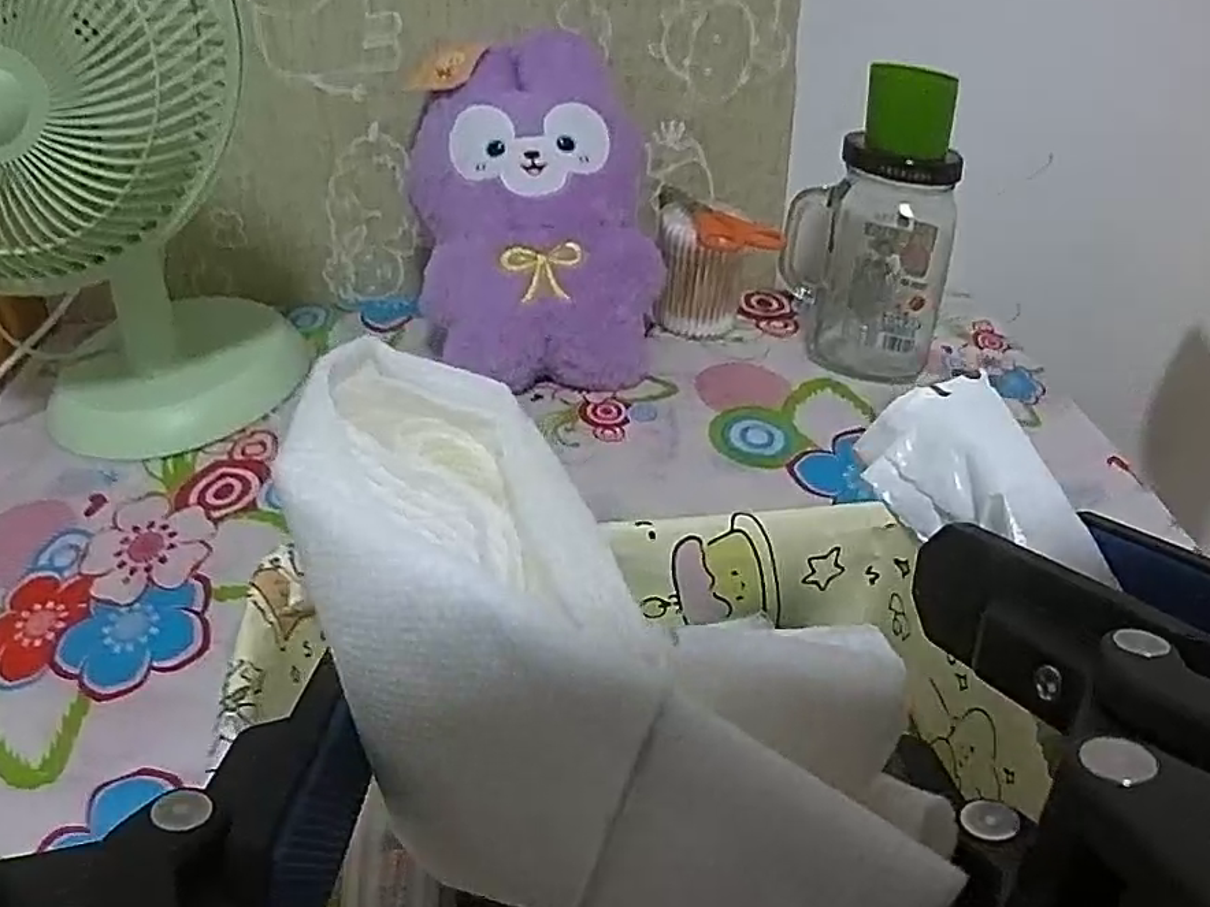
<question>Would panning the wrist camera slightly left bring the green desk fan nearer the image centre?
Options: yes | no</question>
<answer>yes</answer>
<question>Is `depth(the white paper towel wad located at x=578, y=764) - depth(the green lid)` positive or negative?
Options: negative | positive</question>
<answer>negative</answer>
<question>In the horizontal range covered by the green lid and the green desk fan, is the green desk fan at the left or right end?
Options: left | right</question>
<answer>left</answer>
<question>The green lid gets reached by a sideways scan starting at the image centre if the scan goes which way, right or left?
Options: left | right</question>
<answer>right</answer>
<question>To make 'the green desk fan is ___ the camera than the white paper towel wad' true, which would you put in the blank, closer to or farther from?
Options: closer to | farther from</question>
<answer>farther from</answer>
